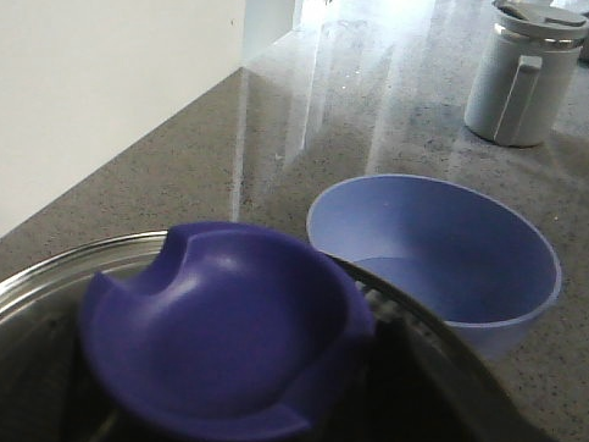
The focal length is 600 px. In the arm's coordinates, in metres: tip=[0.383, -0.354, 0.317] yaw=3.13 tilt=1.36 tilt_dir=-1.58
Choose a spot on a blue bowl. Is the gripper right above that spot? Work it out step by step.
Blue bowl: pixel (233, 342)
Going straight down, the gripper lands at: (225, 360)
Gap right in the image ≈ 0.001 m
Gap up in the image ≈ 0.003 m
Image right, in the arm's axes = (cos(yaw), sin(yaw)) = (cos(3.13), sin(3.13)) = (-1.000, 0.012)
Image up, in the arm's axes = (-sin(yaw), cos(yaw)) = (-0.012, -1.000)
Move = gap right · image right + gap up · image up = 0.001 · (-1.000, 0.012) + 0.003 · (-0.012, -1.000) = (-0.001, -0.003) m
Goal = tip + move = (0.383, -0.354) + (-0.001, -0.003) = (0.382, -0.357) m
Length of the move = √((-0.001)² + (-0.003)²) = 0.003 m
Lined up (within 0.02 m)? 0.003 < 0.02, so yes
